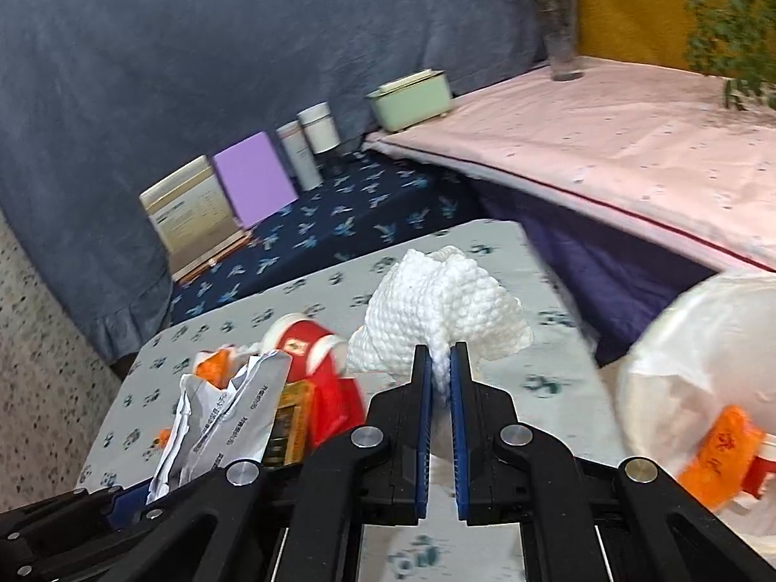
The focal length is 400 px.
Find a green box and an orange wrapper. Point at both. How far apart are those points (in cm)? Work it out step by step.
Green box: pixel (411, 100), depth ≈ 92.2 cm
Orange wrapper: pixel (720, 456), depth ≈ 32.8 cm
Difference across the image ≈ 71.8 cm
Depth difference = 92.2 - 32.8 = 59.4 cm
Distance = √(difference across the image² + depth difference²) = √(71.8² + 59.4²) = 93.2 cm
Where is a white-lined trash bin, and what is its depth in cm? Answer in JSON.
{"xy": [756, 407], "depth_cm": 32.7}
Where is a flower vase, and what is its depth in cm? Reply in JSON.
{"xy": [558, 25], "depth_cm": 96.2}
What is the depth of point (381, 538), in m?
0.230
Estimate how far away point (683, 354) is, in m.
0.298
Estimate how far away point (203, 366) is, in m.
0.378
